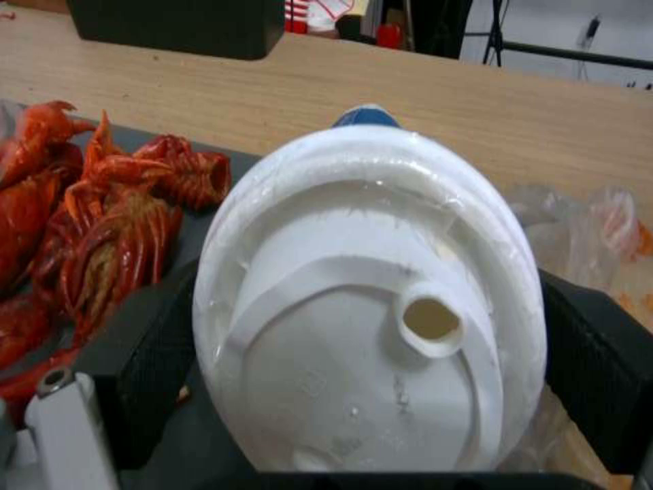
1. depth from camera for point (268, 372)
(in millimetres)
76
2. depth from camera for point (62, 382)
(in millimetres)
65
3. depth from camera for point (79, 43)
(in millimetres)
375
4. depth from camera for point (373, 84)
(in millimetres)
339
5. depth from camera for point (26, 82)
(in millimetres)
306
6. depth from camera for point (144, 386)
(in millimetres)
75
